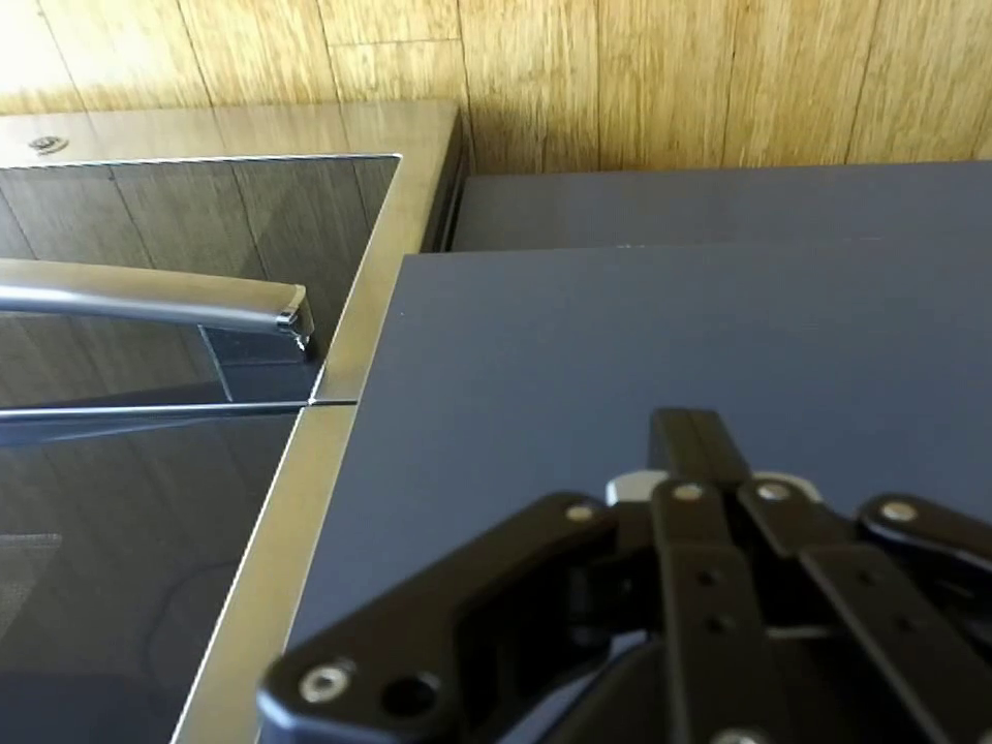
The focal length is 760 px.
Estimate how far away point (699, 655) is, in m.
0.08
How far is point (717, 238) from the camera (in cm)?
62.2
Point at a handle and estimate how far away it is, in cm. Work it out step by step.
Pixel: (21, 285)
Edge pixels: (92, 315), (97, 264)
Size in pixels = √((97 - 92)² + (315 - 264)²) = 51 px
Physical size ≈ 2.9 cm
Distance = focal length × physical size / size in pixels = 760 × 2.9 / 51 = 43.2 cm
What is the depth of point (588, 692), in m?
0.09
